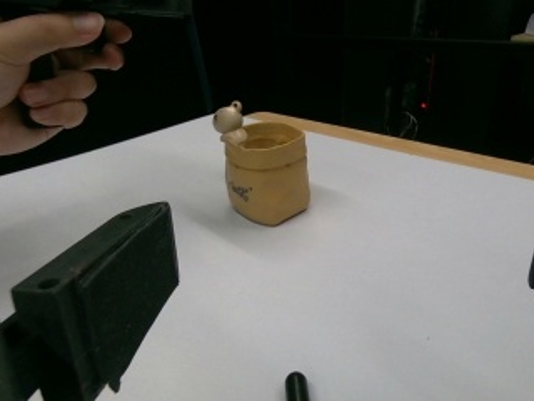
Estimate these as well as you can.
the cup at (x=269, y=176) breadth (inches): 3.0
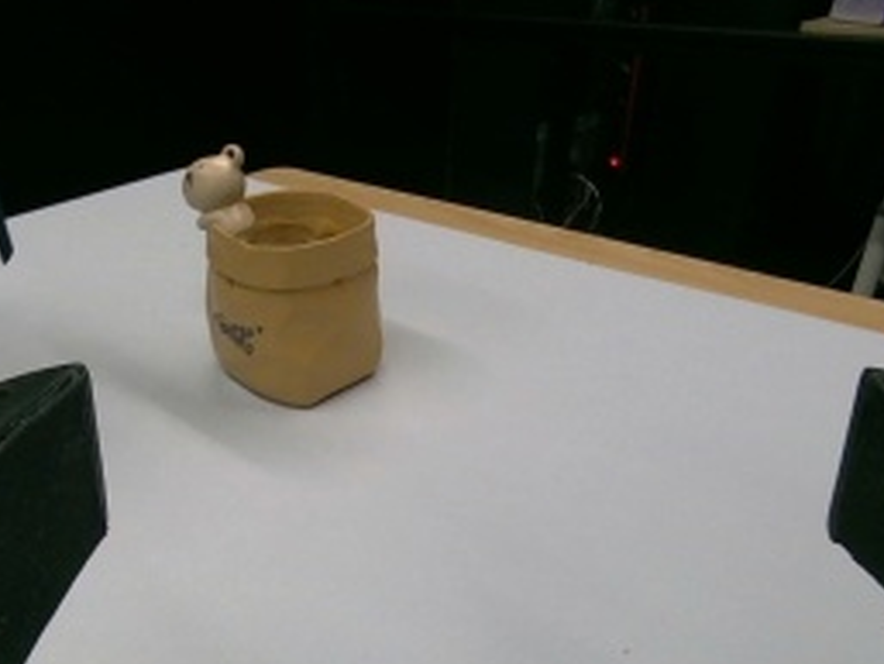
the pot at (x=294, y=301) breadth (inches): 2.9
